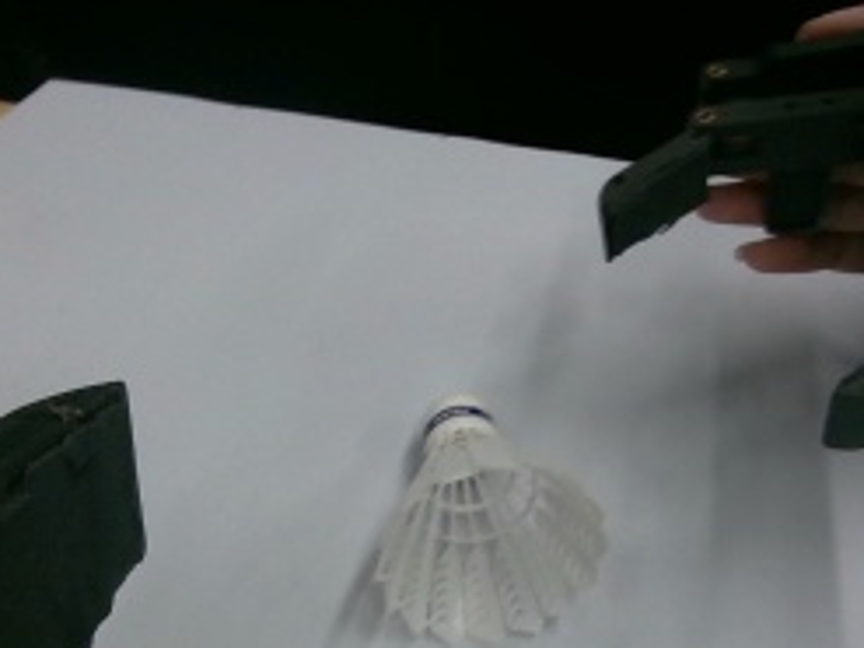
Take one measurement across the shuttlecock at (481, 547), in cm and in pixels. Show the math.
Physical size ≈ 6.3 cm
Endpoints: (409, 487), (560, 612)
Size in the image = √((560 - 409)² + (612 - 487)²) = 196 px
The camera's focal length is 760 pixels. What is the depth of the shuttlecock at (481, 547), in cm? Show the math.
Depth = focal length · physical size / size in the image = 760 · 6.3 / 196 = 24.4 cm
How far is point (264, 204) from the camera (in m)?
0.375
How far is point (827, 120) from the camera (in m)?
0.214
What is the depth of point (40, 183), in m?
0.382
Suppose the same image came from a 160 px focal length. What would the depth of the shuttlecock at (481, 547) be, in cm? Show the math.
Depth = focal length · physical size / size in the image = 160 · 6.3 / 196 = 5.1 cm
